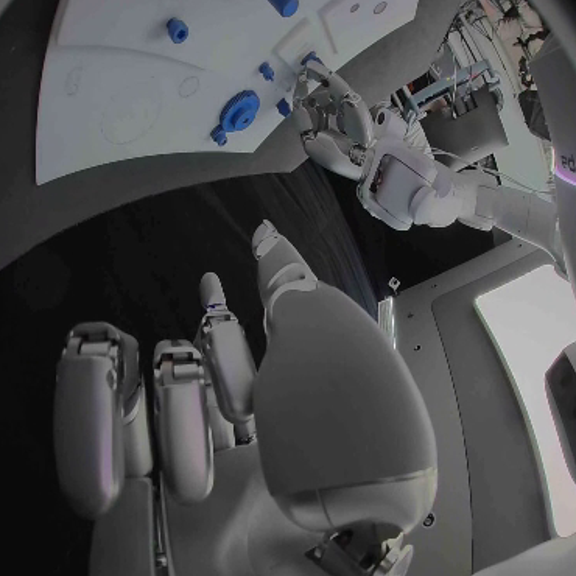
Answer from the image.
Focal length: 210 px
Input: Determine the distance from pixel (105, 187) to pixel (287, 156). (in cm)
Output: 54.9
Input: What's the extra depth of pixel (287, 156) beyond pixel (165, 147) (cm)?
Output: 41.1
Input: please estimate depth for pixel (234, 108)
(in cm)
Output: 23.6
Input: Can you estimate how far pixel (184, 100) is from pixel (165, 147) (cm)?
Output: 6.3
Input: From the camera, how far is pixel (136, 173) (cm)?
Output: 21.4
